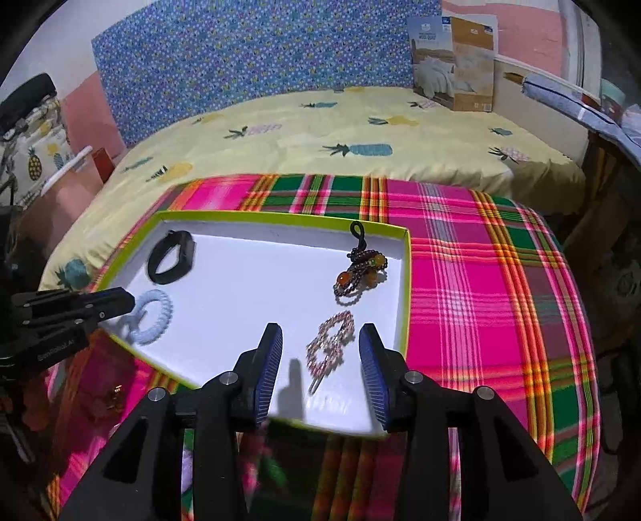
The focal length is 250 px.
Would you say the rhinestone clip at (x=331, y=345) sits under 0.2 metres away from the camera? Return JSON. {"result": true}
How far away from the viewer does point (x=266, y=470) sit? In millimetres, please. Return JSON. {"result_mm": 108}
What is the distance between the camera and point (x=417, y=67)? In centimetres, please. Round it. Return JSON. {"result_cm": 95}
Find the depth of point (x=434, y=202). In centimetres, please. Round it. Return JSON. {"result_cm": 25}
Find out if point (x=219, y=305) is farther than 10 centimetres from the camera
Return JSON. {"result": true}
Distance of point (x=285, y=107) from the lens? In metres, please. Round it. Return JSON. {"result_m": 0.92}
